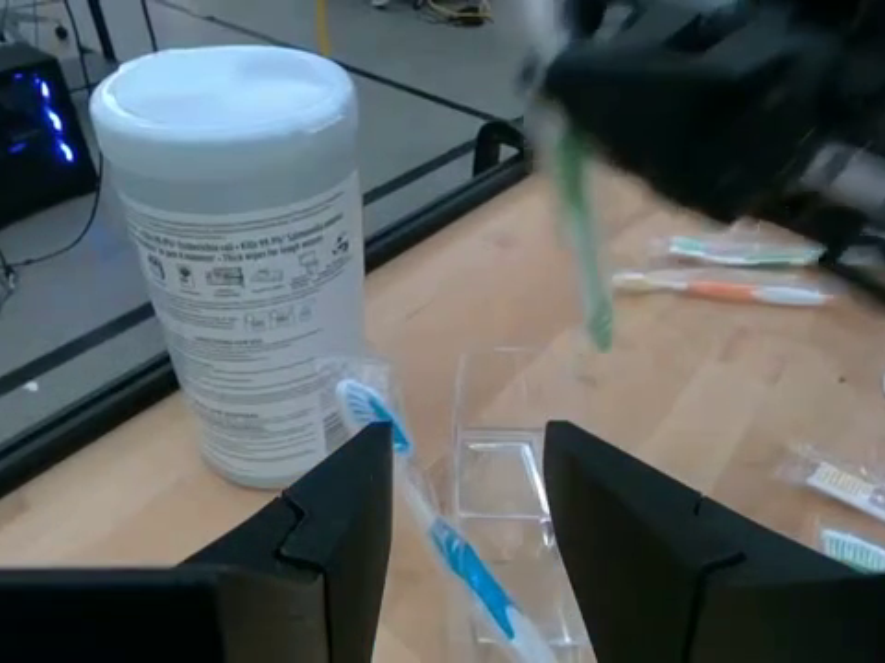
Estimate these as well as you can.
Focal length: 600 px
What lateral offset do the fingertips have to make up to be aligned with the blue-handled toothbrush? Round it.
Answer:
Right: 2 centimetres.
I need the approach-axis distance from the fingertips to the blue-handled toothbrush. Round it.
Answer:
Roughly 8 centimetres.
For pointing straight at the blue-handled toothbrush, is the needed shift up or down in the camera frame?
Answer:
Down.
